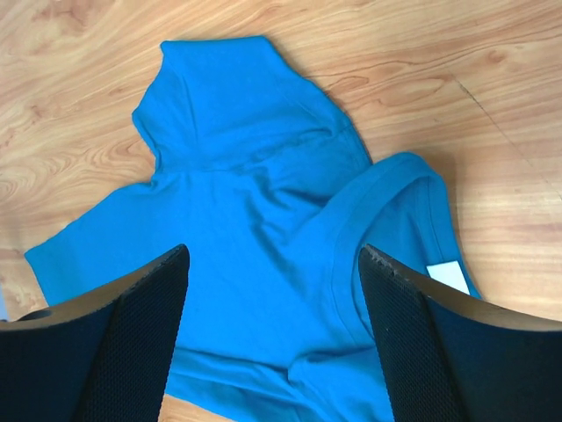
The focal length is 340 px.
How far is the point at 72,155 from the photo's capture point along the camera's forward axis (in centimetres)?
45.7

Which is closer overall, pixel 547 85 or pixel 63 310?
pixel 63 310

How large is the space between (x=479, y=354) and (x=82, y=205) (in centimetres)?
50.8

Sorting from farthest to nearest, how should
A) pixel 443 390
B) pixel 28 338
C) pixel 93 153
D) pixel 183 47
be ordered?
pixel 93 153 → pixel 183 47 → pixel 443 390 → pixel 28 338

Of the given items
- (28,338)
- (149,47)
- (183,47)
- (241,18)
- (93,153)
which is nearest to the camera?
(28,338)

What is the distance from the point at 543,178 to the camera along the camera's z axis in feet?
0.69

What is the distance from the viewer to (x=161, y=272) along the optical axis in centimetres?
11.4

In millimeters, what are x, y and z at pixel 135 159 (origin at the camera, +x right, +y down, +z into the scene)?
(-165, -58, 395)

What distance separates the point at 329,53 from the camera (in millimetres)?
261

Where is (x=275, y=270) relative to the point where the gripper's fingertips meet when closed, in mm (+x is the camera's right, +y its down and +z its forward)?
(-1, 36, 166)

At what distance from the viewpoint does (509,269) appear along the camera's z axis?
22.7 cm

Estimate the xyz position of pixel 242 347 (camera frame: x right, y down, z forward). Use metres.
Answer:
(-0.036, 0.146, 0.359)

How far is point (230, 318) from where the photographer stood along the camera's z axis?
361 mm

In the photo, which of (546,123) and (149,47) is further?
(149,47)

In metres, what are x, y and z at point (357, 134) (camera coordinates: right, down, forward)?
(0.062, -0.058, 0.262)

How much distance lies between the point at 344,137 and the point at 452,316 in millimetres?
205

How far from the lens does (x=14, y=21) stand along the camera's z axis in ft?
1.54

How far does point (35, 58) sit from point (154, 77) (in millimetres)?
237

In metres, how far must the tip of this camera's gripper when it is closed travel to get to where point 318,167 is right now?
0.14

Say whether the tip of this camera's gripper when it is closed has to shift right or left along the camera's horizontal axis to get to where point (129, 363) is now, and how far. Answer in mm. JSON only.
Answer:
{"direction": "left", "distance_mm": 38}

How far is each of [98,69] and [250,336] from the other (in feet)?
1.16

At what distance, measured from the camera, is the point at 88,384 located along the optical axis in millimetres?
71

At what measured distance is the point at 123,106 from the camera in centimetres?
38.9

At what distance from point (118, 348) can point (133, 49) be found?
0.37 m

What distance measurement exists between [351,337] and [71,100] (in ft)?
1.44

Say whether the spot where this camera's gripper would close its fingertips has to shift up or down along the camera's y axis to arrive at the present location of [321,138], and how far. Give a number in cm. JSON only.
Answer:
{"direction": "up", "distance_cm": 7.6}

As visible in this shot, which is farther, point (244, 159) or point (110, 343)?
point (244, 159)
